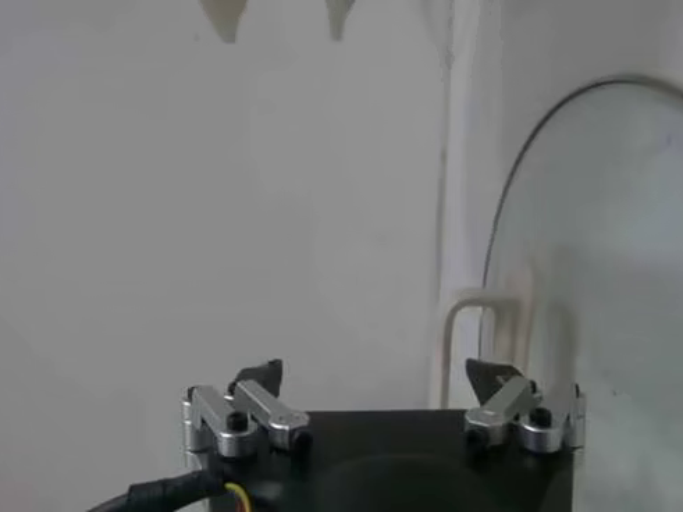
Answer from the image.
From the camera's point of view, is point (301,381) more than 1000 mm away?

no

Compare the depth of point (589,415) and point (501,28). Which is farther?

point (501,28)

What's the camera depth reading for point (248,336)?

606 mm

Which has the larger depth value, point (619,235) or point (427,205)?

point (427,205)

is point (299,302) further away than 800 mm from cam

no

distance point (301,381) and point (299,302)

108 mm

